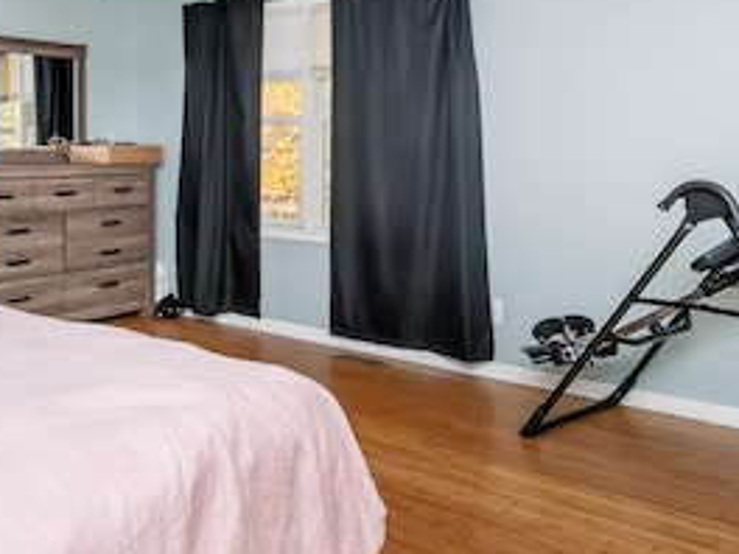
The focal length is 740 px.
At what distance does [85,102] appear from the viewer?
4.71 meters

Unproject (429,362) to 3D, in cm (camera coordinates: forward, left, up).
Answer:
(427, -27, -43)

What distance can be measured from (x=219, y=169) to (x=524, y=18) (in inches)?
78.4

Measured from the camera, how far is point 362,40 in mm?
4097

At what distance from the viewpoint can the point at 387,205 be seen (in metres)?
4.18

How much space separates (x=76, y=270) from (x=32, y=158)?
0.79 m

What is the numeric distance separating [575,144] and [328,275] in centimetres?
154

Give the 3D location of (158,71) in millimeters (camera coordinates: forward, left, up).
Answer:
(4929, 1474, 1446)

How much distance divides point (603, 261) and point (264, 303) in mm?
1966

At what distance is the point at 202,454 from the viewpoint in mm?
1301

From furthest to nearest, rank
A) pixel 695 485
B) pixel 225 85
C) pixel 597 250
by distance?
pixel 225 85, pixel 597 250, pixel 695 485

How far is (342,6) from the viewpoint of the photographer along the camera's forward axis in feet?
13.6

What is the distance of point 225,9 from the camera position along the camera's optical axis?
14.7 ft

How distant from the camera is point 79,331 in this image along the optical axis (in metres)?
1.79

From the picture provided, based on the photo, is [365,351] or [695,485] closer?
[695,485]

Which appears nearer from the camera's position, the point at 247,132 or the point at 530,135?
the point at 530,135

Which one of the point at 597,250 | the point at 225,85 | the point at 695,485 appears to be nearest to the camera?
the point at 695,485

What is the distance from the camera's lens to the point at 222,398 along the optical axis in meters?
1.43

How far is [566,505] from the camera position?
2.78 meters

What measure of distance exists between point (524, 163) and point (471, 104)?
0.39 m

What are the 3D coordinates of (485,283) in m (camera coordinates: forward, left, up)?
(4.05, -0.54, -0.01)

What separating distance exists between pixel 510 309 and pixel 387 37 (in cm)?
154
